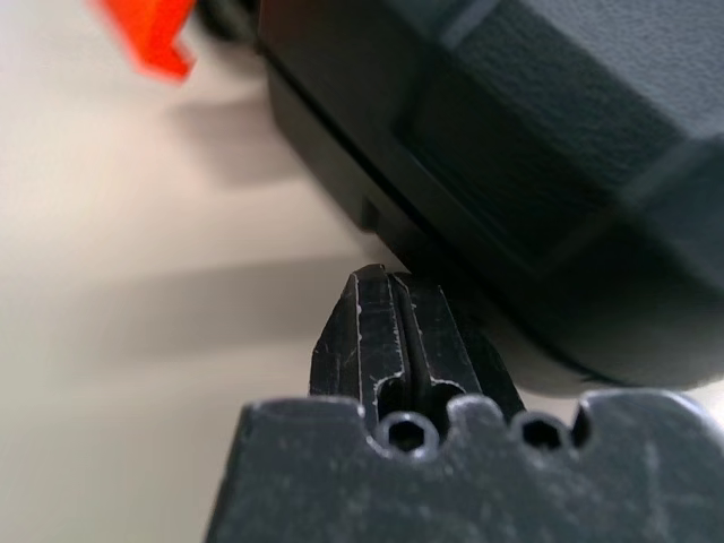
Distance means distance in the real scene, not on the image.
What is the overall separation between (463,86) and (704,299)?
0.145 ft

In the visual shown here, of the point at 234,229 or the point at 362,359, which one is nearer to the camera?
the point at 362,359

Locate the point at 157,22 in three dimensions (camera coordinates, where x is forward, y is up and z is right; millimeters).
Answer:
(98, 53, -45)

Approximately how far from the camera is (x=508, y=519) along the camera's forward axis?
0.142 ft

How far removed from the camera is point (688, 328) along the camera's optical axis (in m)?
0.066

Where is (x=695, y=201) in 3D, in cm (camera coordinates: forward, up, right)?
(5.7, 0.8, 4.3)

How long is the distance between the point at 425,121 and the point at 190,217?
0.216 ft

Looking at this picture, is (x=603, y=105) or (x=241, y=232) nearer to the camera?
(x=603, y=105)

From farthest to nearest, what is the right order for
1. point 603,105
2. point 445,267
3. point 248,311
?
point 248,311
point 445,267
point 603,105

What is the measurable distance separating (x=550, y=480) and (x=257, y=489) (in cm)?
3.0

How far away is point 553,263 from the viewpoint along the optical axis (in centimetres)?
6.6

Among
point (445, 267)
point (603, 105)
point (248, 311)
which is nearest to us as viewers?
point (603, 105)

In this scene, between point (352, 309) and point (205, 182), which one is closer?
point (352, 309)

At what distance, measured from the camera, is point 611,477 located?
0.152ft

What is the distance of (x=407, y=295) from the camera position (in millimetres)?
78

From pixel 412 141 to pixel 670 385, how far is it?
62 millimetres

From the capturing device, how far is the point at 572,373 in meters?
0.076

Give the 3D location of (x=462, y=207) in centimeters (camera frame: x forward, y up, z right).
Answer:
(6.9, 0.9, 1.6)

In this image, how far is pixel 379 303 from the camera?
7.6cm

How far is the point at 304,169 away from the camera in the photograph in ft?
0.390

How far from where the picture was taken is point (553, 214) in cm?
6.2

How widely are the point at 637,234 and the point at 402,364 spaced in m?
0.035

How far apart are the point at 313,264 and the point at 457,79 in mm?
57
